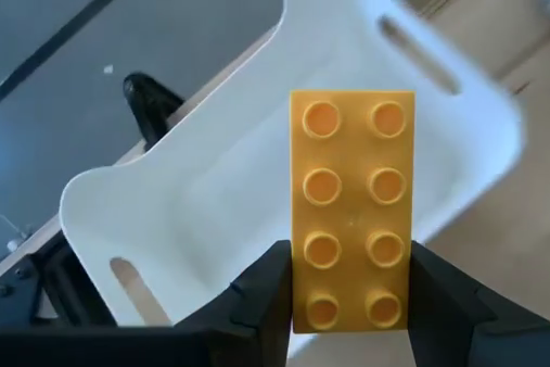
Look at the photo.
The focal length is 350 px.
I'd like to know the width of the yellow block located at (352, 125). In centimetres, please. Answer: 3.0 cm
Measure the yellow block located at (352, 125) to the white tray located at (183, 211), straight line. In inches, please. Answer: 7.6 in
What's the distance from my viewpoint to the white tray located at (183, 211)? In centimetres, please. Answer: 25.1 cm
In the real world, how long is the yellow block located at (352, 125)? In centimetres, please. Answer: 6.2 cm
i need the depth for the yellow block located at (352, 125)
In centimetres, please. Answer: 8.9 cm
